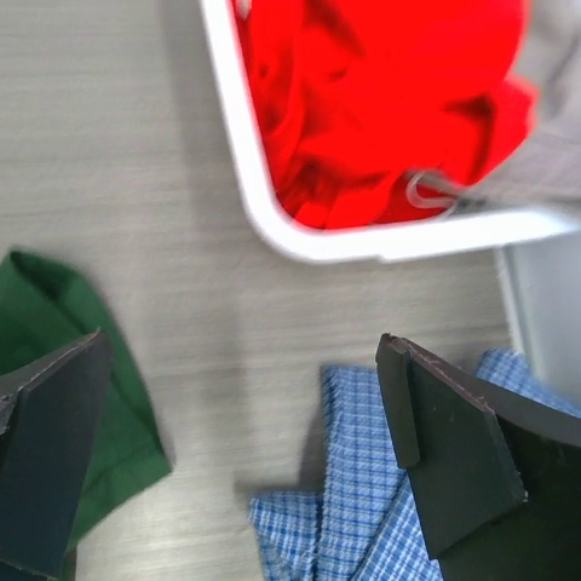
**From where this photo was taken, how far away is the white basket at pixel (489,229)? Answer in mm.**
Roughly 241 mm

**How far should I advance the hand so its fingertips are level with the red garment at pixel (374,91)? Answer in mm.**
Roughly 145 mm

**Tell me whether the red garment is left or right of the end effector.**
Right

**In this picture, the blue checked cloth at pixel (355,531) is left of the gripper or right?**
Right

